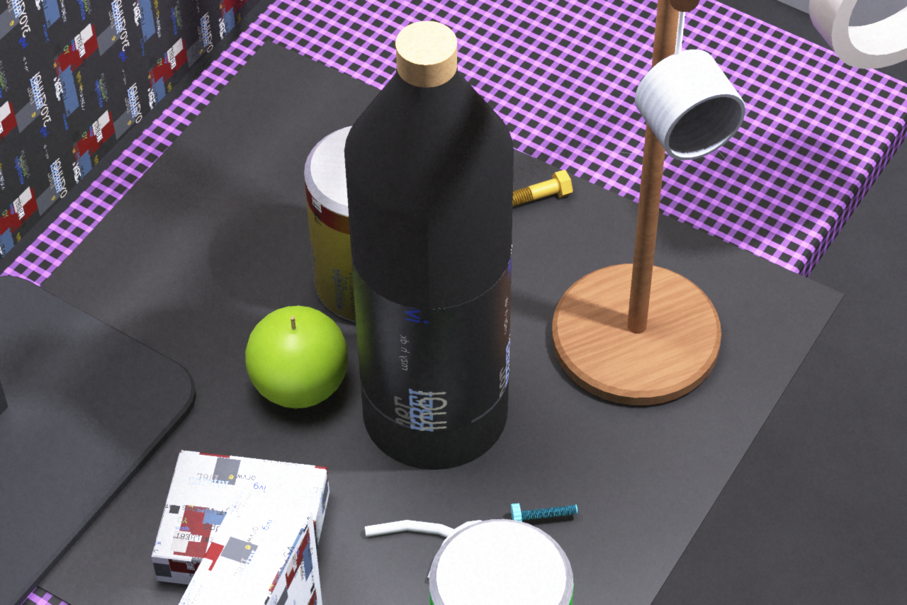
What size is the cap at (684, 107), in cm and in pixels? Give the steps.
Actual size ≈ 4.0 cm
Edge pixels: (651, 130), (727, 79)
Apparent size = √((727 − 651)² + (130 − 79)²) = 92 px
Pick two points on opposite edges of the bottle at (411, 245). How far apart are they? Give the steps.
Actual size ≈ 8.5 cm
Edge pixels: (351, 245), (511, 245)
Apparent size = 511 − 351 = 160 px
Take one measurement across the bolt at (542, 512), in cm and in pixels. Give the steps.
Actual size ≈ 3.9 cm
Edge pixels: (511, 512), (577, 513)
Apparent size = √((577 − 511)² + (513 − 512)²) = 66 px
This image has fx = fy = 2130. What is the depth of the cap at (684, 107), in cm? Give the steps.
Depth = focal length × actual size / apparent size = 2130 × 4.0 / 92 = 92.6 cm
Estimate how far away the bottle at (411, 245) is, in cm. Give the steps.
Depth = focal length × actual size / apparent size = 2130 × 8.5 / 160 = 113.2 cm
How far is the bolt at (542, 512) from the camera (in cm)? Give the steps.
Depth = focal length × actual size / apparent size = 2130 × 3.9 / 66 = 125.9 cm
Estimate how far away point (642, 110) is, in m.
0.950
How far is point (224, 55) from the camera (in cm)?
147.3
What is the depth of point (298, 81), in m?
1.456
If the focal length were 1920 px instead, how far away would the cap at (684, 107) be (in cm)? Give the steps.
Depth = focal length × actual size / apparent size = 1920 × 4.0 / 92 = 83.5 cm
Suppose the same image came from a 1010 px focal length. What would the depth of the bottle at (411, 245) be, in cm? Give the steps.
Depth = focal length × actual size / apparent size = 1010 × 8.5 / 160 = 53.7 cm
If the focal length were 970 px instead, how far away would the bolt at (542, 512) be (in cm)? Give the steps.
Depth = focal length × actual size / apparent size = 970 × 3.9 / 66 = 57.3 cm
